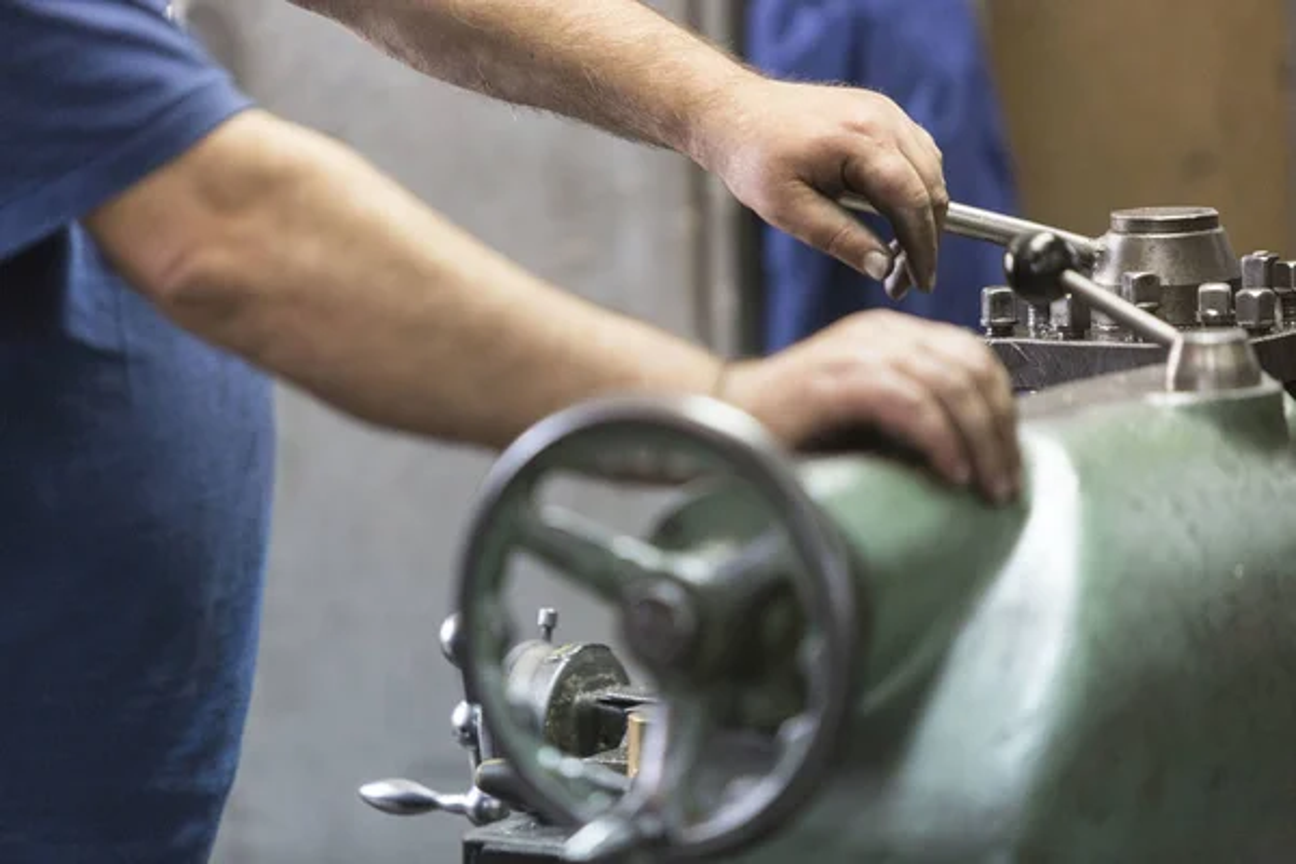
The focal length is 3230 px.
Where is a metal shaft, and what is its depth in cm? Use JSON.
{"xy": [988, 225], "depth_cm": 188.8}
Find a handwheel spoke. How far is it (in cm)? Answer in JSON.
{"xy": [588, 551], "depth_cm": 135.4}
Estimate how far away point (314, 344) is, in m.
1.569
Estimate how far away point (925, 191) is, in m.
1.903
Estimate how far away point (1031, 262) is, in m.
1.612
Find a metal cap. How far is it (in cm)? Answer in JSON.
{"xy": [1165, 219], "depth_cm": 182.4}
